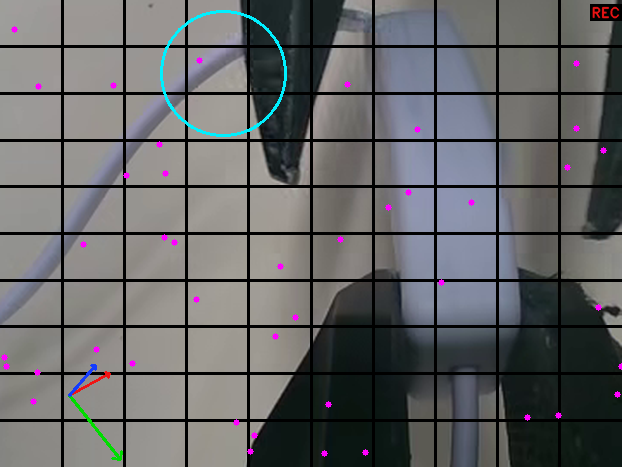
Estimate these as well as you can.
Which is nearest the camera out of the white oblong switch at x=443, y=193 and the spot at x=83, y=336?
white oblong switch at x=443, y=193
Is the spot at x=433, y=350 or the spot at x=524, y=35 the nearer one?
spot at x=433, y=350
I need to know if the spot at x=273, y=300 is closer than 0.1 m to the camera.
no
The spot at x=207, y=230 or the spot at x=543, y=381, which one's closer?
spot at x=543, y=381
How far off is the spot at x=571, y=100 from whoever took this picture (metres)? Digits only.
0.178
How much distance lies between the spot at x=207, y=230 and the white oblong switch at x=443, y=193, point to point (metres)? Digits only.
0.112
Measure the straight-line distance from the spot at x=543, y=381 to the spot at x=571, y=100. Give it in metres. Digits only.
0.130
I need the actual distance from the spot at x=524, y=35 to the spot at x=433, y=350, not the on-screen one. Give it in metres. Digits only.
0.151
